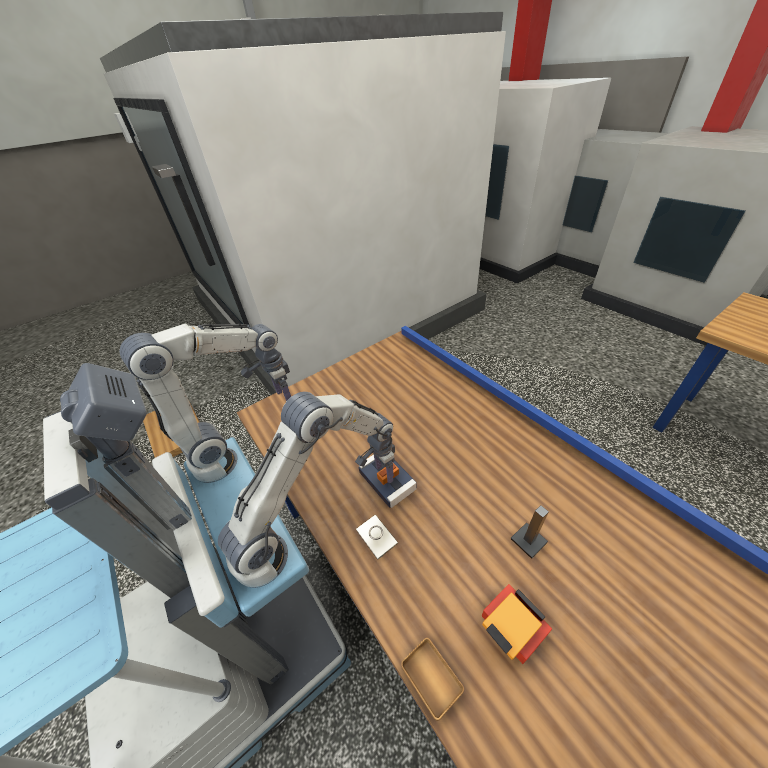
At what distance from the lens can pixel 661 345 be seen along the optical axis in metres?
3.04

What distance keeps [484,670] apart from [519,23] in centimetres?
525.5

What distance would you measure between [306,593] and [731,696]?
4.597 ft

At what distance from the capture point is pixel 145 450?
2583mm

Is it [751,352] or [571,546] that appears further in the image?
[751,352]

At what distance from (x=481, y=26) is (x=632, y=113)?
244.4cm

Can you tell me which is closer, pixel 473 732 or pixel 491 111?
pixel 473 732

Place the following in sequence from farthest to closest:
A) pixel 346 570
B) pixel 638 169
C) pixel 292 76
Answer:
pixel 638 169, pixel 292 76, pixel 346 570

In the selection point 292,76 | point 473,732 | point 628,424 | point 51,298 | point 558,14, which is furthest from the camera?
point 51,298

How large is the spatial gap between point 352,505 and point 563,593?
657mm

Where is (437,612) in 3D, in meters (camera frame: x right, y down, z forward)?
(0.143, 0.611, 0.954)

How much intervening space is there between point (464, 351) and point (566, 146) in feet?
7.36

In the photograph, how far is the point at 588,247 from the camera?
3.95 metres

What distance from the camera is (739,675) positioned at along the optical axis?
0.82 meters

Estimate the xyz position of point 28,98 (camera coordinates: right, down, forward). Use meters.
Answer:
(-3.308, -2.657, 3.321)

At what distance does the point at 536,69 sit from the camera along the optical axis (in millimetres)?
3866

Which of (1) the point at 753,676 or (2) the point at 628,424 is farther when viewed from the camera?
(2) the point at 628,424

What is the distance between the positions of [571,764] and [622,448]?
1983 mm

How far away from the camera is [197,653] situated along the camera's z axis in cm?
112.7

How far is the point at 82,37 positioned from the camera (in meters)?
3.33

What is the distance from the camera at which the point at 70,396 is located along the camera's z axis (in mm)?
627

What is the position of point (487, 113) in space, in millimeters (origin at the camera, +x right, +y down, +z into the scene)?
(739, -1931, 2548)

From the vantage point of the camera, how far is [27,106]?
334.1 centimetres
